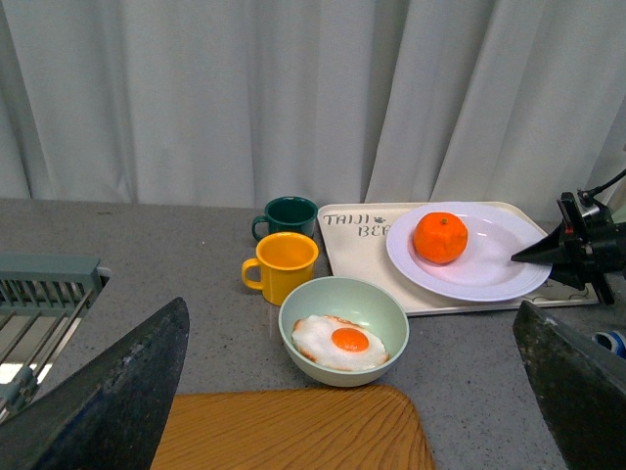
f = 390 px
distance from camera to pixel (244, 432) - 338 millimeters
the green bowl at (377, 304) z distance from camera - 445 millimeters
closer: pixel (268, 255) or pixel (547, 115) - pixel (268, 255)
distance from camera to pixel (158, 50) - 552 millimeters
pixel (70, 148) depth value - 632 millimeters
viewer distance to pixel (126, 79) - 578 millimeters
